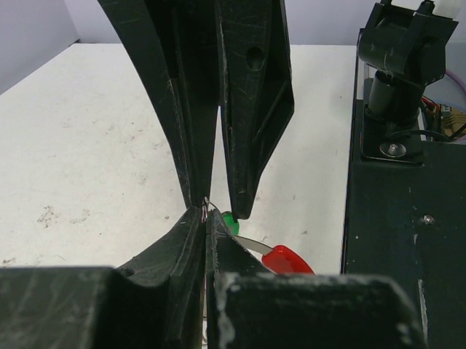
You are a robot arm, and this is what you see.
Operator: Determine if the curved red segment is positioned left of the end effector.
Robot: No
